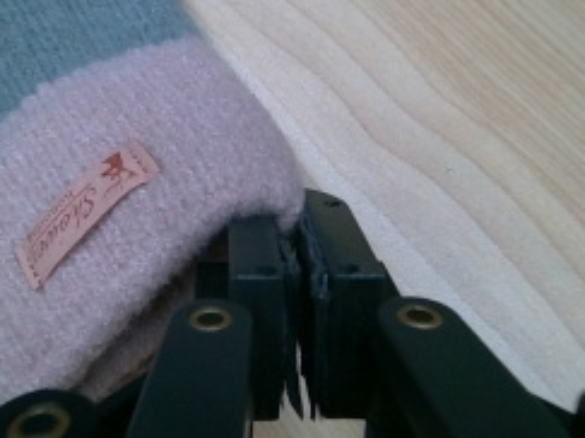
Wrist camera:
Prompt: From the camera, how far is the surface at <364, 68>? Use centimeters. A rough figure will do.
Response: 17

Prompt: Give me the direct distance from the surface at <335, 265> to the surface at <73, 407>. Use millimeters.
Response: 39

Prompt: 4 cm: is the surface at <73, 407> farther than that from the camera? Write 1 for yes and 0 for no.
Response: 1

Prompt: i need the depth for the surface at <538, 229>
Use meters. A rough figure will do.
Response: 0.15

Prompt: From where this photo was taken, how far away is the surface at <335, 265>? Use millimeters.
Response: 77

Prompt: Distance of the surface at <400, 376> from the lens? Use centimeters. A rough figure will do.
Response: 6

